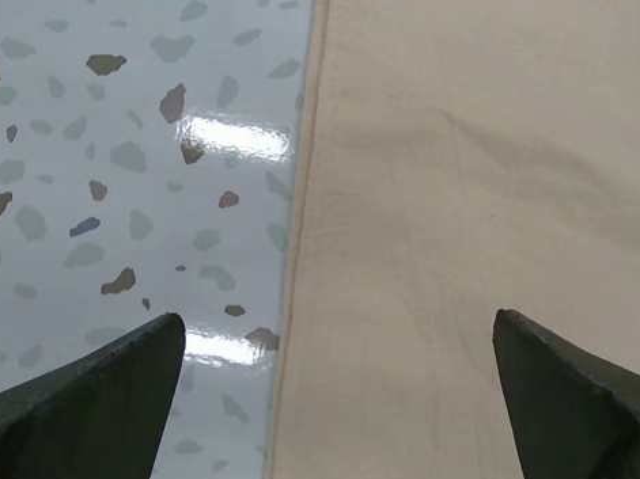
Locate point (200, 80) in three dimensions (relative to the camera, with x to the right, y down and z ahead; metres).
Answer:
(-0.062, -0.083, 0.281)

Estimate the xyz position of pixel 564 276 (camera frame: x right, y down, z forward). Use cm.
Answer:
(13.3, 2.0, 27.6)

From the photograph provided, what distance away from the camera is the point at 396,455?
0.919ft

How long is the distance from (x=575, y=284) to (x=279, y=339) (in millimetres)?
162

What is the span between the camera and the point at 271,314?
283 millimetres

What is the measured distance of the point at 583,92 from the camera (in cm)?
27.3

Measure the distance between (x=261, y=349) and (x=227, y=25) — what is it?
171 mm

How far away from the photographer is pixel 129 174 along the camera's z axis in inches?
11.13

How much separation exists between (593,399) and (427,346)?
198mm

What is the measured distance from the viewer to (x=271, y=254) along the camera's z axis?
0.926 feet

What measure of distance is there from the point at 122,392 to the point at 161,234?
0.178 meters

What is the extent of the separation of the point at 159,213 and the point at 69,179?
4.9 cm

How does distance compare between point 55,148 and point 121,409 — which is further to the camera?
point 55,148

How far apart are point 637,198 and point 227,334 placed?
9.19 inches

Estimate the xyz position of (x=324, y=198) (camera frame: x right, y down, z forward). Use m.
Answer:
(0.003, -0.021, 0.279)

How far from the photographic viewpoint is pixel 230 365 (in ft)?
0.932

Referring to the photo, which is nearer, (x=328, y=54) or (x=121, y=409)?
(x=121, y=409)

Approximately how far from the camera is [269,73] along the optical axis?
0.918 ft

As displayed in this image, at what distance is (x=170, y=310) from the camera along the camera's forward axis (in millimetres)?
284

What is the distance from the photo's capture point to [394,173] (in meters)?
0.277

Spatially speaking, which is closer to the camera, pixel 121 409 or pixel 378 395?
pixel 121 409
